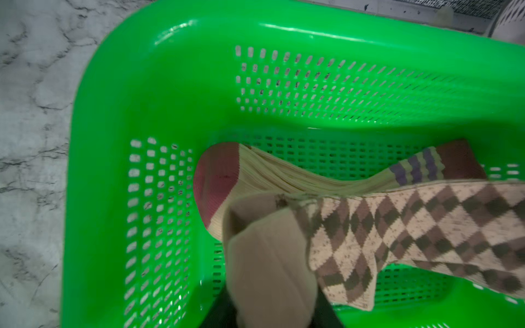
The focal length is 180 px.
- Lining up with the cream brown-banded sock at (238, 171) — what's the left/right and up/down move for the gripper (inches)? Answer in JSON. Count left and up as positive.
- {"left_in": 0.9, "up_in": 1.0}
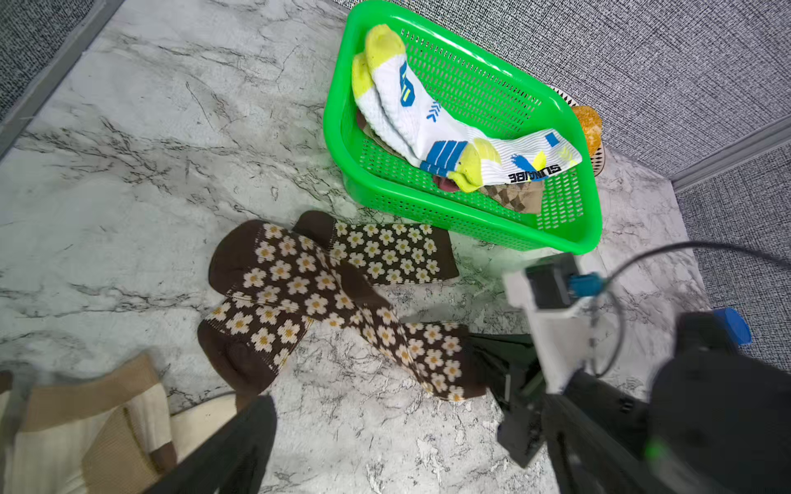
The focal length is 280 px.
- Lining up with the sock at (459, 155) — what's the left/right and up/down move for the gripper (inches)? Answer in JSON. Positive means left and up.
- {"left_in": -2.8, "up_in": 1.2}
